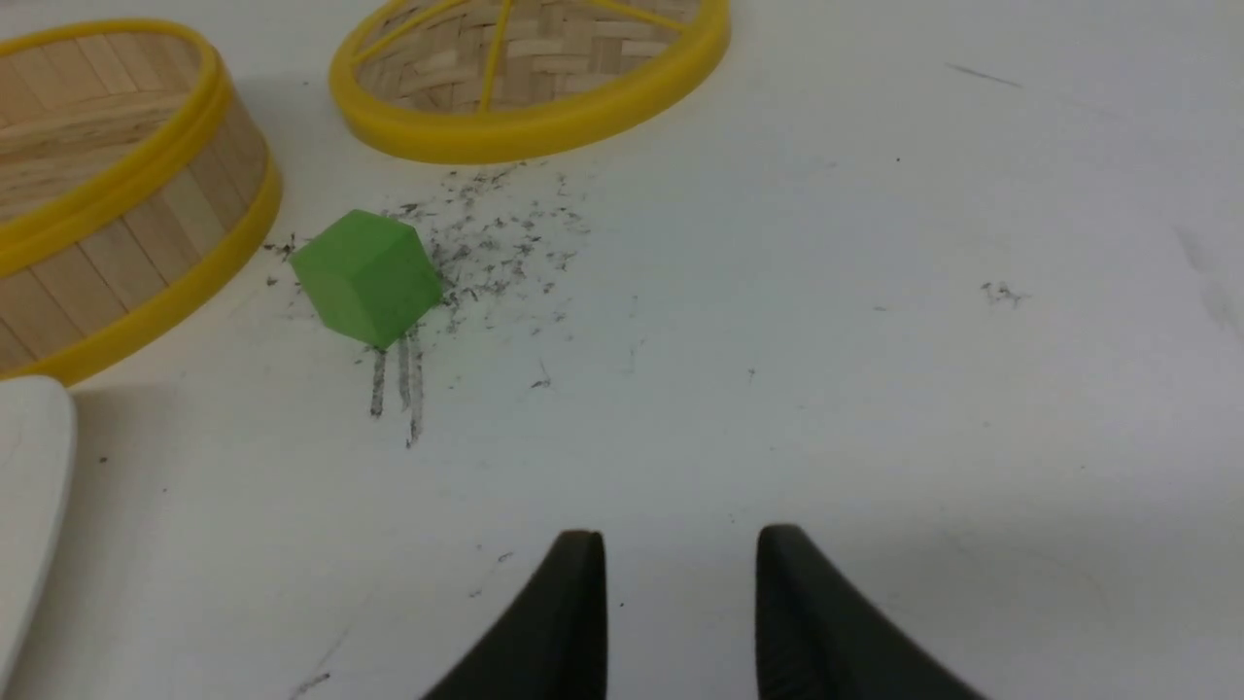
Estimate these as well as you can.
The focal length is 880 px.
- Determine whether the green block is narrower than 3 cm.
(A) No
(B) Yes
- (A) No
- what is distance of the white plate to the camera
(A) 63.6 cm
(B) 30.1 cm
- (B) 30.1 cm
- What distance is the green block from the camera at?
(A) 15.1 cm
(B) 31.2 cm
(C) 10.5 cm
(D) 21.7 cm
- (B) 31.2 cm
- What is the distance between the green block at <364, 270> and the white plate at <36, 404>, measured point to point?
(A) 25.3 cm
(B) 54.0 cm
(C) 115.3 cm
(D) 11.8 cm
- (D) 11.8 cm
